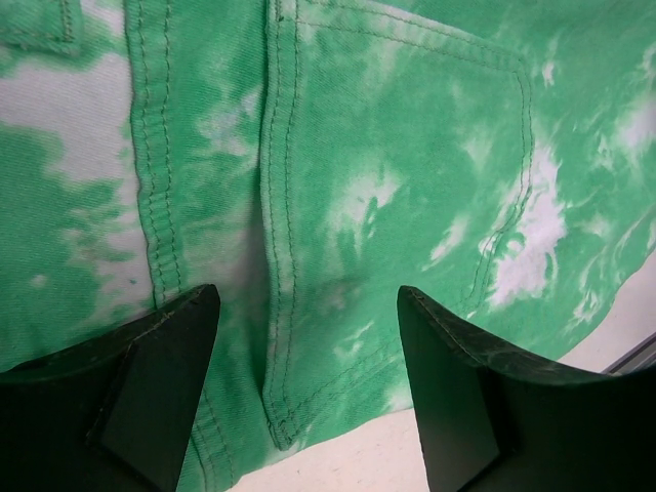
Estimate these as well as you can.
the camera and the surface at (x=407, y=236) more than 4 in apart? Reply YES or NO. YES
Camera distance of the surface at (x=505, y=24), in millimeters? around 167 mm
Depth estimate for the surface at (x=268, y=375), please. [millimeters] around 156 mm
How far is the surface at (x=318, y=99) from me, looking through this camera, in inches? around 5.2 in
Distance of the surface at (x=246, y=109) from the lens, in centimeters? around 12.3 cm
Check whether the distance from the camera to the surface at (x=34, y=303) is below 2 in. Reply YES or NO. NO
